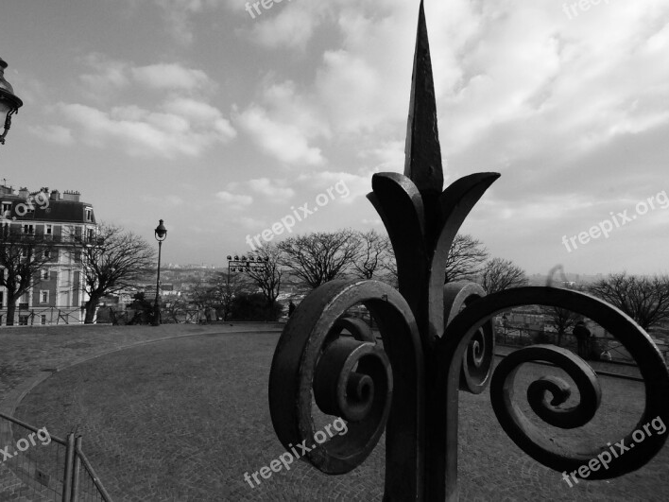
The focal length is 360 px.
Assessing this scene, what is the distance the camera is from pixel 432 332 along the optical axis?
1906mm

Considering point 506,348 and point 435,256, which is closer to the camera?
point 435,256

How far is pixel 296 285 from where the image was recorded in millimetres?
32319

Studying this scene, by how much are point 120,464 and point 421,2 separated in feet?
22.2

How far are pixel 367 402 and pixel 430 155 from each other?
135 centimetres

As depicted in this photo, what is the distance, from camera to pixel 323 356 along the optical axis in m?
1.51

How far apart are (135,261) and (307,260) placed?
16.8 m

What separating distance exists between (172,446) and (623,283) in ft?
115

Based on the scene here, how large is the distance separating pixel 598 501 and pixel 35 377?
40.6 ft

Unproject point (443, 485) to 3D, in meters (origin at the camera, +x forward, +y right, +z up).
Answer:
(1.79, 0.54, -1.16)

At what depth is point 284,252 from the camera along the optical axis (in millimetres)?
33243

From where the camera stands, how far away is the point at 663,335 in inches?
893

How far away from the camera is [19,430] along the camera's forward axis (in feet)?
16.7

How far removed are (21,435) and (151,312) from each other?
2020 cm

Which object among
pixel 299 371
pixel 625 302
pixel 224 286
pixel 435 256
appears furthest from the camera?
pixel 224 286

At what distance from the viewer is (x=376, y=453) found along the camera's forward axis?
6275 millimetres

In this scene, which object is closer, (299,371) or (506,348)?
(299,371)

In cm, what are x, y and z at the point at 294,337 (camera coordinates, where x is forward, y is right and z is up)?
(128, -15, -31)

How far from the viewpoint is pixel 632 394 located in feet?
34.4

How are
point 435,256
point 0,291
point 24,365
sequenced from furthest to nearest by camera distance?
point 0,291
point 24,365
point 435,256

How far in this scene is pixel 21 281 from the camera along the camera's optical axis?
2658cm

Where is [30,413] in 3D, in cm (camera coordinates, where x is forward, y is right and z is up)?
(705, -621, -332)

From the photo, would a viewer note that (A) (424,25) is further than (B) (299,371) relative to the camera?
Yes
